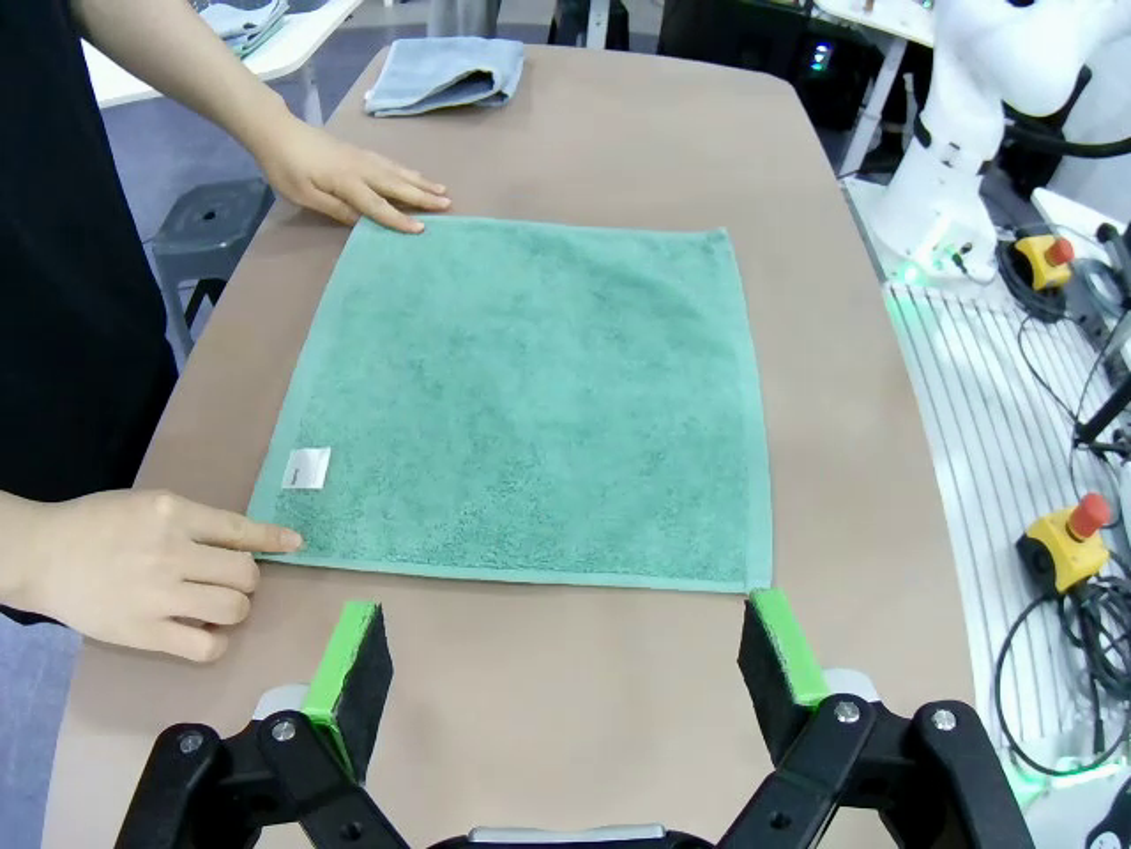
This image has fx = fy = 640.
the pale blue-grey towel at <440, 76> camera distance ... 27 inches
width of the mint green towel at <531, 397> in scene ... 14 inches
camera depth of the mint green towel at <531, 397> ... 18 inches
